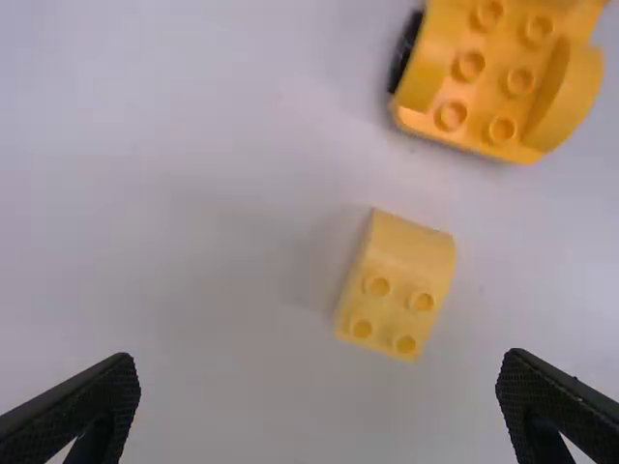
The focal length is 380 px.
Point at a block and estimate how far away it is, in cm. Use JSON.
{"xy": [394, 287], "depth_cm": 13.7}
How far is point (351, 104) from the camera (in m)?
0.15
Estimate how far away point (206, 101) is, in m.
0.15
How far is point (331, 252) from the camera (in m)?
0.16
